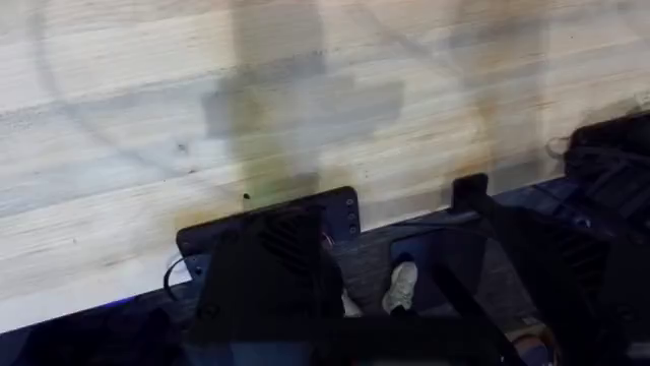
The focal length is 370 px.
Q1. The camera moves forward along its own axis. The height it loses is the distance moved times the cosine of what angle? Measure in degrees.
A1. 32

